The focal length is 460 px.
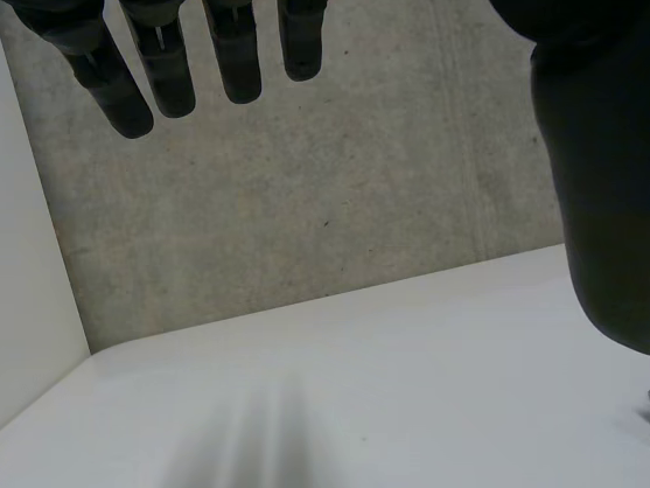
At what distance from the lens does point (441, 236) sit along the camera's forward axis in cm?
64.8

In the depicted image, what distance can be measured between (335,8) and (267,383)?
48.4cm

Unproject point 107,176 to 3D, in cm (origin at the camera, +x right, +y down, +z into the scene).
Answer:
(-29.0, -9.0, 60.4)

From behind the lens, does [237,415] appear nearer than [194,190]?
Yes

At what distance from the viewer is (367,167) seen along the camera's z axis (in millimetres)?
629

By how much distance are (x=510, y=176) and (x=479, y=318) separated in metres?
0.283

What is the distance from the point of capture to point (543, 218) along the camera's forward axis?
65.7 cm

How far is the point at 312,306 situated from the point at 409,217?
0.182 metres

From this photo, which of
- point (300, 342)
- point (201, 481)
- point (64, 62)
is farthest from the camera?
point (64, 62)

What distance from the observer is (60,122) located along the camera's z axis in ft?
1.947

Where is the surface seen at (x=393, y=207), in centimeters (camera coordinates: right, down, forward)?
(9.5, -5.1, 63.8)

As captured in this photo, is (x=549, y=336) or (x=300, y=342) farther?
(x=300, y=342)

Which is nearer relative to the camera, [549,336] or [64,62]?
[549,336]

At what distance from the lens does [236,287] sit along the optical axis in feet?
2.074

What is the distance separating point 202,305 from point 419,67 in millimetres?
439

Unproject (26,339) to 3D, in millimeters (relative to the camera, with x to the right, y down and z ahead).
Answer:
(-324, 103, 483)

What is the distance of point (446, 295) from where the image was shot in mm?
536

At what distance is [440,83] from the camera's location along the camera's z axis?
0.625 meters

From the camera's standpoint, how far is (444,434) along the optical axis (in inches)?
10.65

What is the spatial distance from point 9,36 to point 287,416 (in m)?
0.597

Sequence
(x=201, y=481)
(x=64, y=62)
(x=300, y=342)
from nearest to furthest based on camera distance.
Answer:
(x=201, y=481)
(x=300, y=342)
(x=64, y=62)

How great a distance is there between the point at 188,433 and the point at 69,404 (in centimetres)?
17.7

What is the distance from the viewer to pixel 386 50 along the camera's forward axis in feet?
2.020
